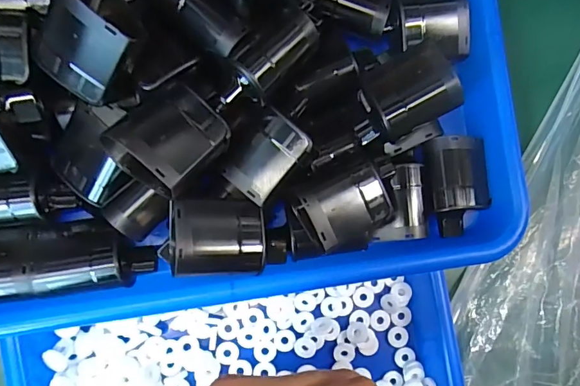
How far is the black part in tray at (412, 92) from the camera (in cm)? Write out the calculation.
Endpoints: (368, 116), (454, 68)
True span ≈ 5.0 cm
Span in the image = sqrt((454 - 368)^2 + (116 - 68)^2) = 98 px
Focal length ≈ 450 px
Depth = focal length * true span / span in the image = 450 * 5.0 / 98 = 23.0 cm
